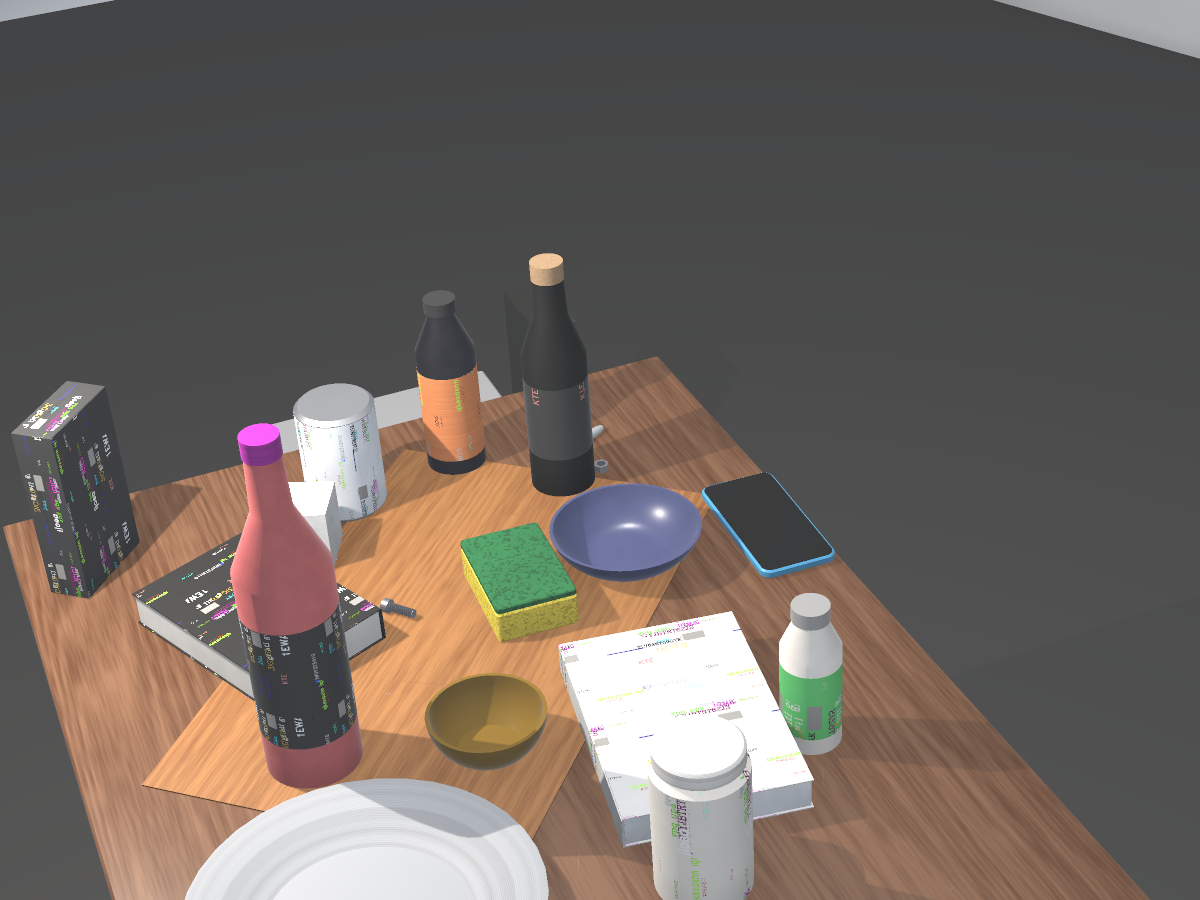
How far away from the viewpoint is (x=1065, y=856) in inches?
57.99

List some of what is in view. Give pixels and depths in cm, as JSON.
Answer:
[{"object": "box", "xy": [76, 488], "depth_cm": 176.5}, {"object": "bottle", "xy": [449, 389], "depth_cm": 189.1}]

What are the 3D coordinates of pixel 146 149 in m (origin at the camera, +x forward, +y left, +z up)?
(4.987, 1.109, 0.735)

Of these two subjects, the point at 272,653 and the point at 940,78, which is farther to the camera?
the point at 940,78

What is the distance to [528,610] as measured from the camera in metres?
1.710

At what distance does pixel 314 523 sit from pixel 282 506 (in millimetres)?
330

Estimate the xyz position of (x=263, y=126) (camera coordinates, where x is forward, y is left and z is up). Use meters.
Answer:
(5.064, 0.836, 0.804)

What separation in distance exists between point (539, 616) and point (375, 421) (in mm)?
268

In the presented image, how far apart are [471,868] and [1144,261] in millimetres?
3062

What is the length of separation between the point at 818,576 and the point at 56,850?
1565 mm

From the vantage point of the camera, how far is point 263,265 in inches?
174.21

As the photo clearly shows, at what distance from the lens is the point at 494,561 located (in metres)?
1.757

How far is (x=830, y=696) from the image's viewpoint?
1.554 meters

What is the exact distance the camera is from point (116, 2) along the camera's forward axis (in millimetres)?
5884

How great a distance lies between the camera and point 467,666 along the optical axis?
5.562 ft

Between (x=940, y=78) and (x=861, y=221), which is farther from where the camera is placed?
(x=940, y=78)

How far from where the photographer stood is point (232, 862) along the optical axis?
1.491 meters

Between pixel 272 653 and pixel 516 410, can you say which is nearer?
pixel 272 653
